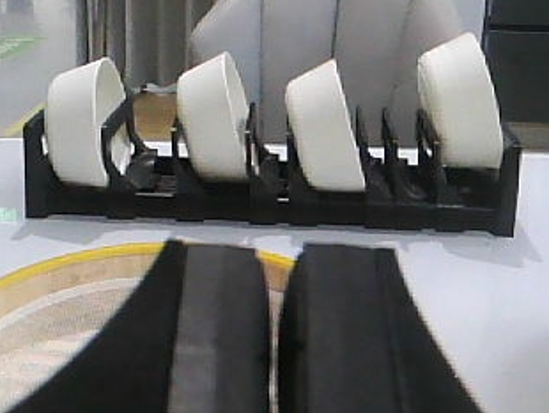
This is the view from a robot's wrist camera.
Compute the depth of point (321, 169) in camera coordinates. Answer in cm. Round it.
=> 70 cm
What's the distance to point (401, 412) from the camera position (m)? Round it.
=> 0.08 m
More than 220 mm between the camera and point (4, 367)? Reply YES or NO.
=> YES
